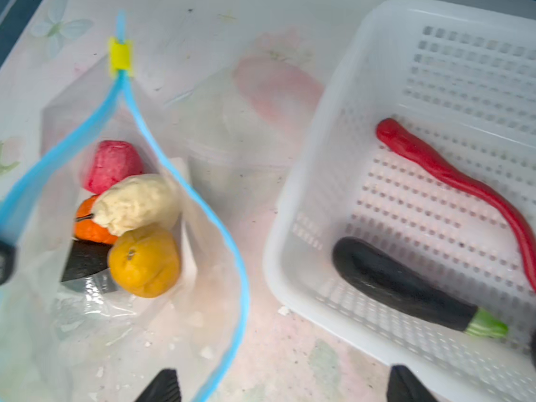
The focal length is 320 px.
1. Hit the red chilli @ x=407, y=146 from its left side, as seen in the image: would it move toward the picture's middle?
no
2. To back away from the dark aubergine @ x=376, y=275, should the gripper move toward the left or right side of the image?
left
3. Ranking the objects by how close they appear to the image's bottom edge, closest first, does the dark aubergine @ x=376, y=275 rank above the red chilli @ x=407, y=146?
yes
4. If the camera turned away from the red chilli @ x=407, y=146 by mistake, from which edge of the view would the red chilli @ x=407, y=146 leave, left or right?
right
